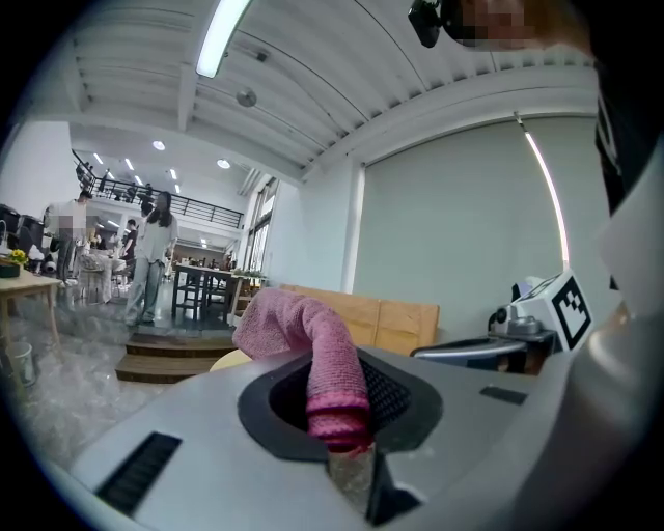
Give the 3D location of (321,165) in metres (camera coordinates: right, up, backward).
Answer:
(-0.191, 1.483, -2.069)

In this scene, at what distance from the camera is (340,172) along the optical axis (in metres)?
1.804

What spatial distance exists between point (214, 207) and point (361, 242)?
5964 mm

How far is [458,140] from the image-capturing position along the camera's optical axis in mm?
990

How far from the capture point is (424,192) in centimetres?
120.0

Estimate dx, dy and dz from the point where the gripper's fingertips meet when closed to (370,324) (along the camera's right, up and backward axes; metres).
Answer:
(0.271, -0.390, -1.018)

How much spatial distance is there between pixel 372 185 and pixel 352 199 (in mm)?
308

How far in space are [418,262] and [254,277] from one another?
2.141m

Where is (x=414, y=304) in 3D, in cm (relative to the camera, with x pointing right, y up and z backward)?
(52.7, -25.4, -94.5)

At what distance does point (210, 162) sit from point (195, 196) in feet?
4.343

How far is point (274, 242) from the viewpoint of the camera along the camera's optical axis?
2929mm

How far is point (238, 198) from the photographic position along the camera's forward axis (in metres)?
5.319

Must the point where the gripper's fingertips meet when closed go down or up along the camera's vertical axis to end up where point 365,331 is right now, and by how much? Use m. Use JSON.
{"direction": "down", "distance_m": 0.455}

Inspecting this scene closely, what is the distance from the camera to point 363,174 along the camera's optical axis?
176.1cm

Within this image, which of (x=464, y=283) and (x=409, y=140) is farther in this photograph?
(x=409, y=140)

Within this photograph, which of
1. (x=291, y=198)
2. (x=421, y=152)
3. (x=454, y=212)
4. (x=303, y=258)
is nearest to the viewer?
(x=454, y=212)

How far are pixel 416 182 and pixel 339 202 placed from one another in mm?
845

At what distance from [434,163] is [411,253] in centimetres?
90.9

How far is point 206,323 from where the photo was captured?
182.9 centimetres

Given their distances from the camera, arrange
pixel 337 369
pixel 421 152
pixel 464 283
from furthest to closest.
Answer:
pixel 421 152
pixel 464 283
pixel 337 369

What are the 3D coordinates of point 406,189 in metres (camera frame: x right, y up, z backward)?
(0.692, 0.737, -1.337)

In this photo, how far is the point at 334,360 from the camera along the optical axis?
0.227 ft

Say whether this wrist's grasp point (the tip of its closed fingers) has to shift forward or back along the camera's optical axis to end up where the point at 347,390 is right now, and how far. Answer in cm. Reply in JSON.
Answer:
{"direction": "back", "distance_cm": 5.5}

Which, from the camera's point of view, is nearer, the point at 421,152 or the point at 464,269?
the point at 464,269

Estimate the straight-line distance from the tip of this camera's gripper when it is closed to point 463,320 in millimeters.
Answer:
1179

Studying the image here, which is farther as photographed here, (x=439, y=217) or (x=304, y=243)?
(x=304, y=243)

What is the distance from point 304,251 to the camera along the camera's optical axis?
207.3 cm
